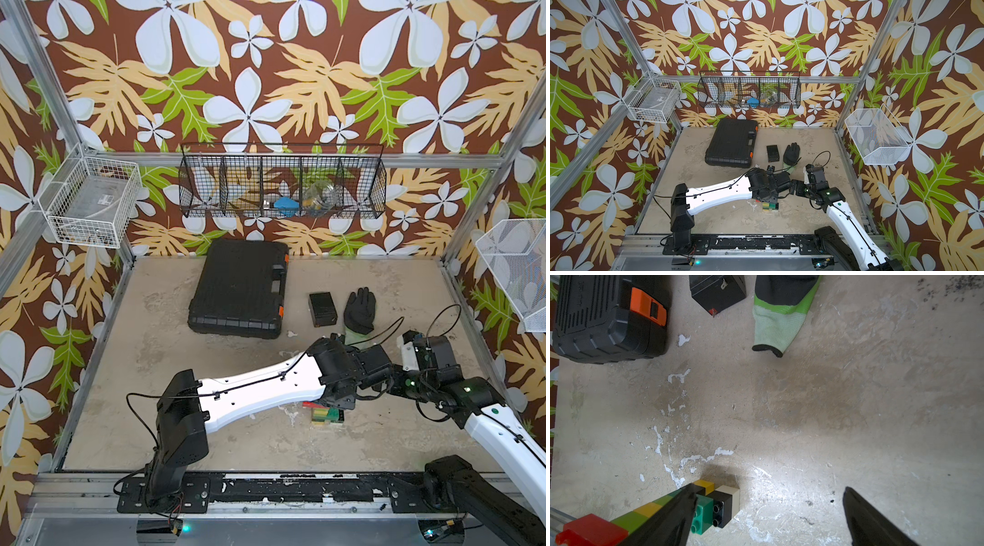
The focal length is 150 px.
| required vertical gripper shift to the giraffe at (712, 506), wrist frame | Down: 4.0 inches |
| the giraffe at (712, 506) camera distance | 7.6 inches |
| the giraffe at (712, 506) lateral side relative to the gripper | Left |
